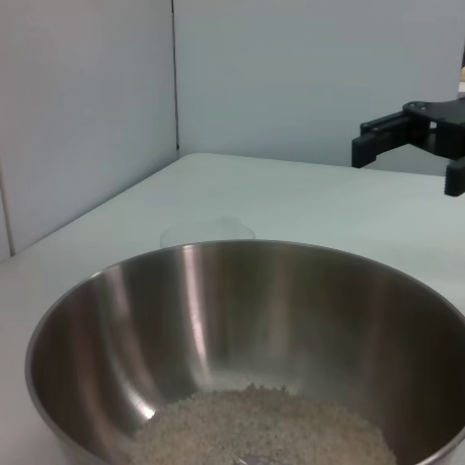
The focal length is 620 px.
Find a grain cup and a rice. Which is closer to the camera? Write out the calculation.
Grain cup: pixel (207, 229), depth ~ 65.2 cm
Rice: pixel (264, 430), depth ~ 36.3 cm
Compare the depths: 36.3 < 65.2
Closer to the camera: rice
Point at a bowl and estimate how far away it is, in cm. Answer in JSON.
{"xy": [188, 293], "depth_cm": 40.1}
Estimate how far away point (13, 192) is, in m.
0.59
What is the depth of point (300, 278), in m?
0.40
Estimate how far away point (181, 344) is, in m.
0.40
